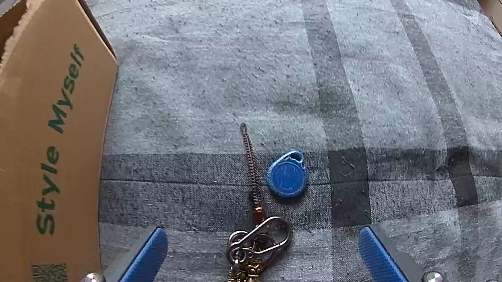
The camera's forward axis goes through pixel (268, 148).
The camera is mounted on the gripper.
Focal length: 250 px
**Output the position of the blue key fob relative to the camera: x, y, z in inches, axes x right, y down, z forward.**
(0.6, 0.4, 6.4)

